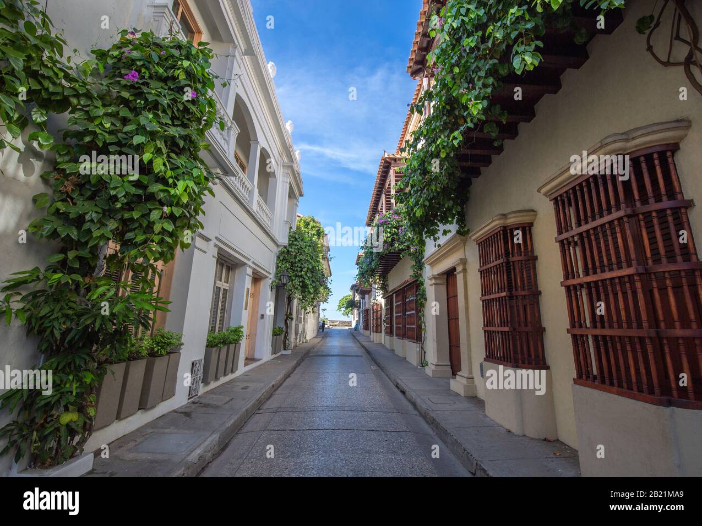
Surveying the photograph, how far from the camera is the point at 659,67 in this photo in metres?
2.53

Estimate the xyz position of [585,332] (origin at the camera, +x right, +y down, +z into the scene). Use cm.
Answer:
(218, 64, 287)

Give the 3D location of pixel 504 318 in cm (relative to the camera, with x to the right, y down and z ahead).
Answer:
(215, 79, 435)

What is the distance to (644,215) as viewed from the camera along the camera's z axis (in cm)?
241

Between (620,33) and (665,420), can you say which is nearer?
(665,420)

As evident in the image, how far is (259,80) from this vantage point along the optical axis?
8.29 meters

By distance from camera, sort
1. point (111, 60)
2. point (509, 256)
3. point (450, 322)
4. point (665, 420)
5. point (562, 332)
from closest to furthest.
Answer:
point (665, 420), point (111, 60), point (562, 332), point (509, 256), point (450, 322)

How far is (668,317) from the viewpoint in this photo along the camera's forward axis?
228cm

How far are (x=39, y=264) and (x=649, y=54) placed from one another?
5415 mm

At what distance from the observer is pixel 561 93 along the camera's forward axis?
3718mm

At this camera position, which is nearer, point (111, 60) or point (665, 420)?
point (665, 420)

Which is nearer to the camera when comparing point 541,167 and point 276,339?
point 541,167

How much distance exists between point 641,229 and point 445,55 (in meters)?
2.57

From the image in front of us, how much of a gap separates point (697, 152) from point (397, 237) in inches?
343

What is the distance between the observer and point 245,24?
21.4 ft

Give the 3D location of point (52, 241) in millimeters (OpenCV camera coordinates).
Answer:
(-2578, -187, 2707)

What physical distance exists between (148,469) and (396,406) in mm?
4035

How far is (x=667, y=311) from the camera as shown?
235cm

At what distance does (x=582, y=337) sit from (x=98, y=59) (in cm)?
525

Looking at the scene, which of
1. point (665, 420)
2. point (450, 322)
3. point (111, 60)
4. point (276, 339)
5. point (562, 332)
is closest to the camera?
point (665, 420)

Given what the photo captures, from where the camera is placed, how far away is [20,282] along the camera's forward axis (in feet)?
7.60

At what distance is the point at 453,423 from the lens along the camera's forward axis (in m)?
4.29

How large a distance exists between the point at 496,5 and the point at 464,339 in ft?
17.3
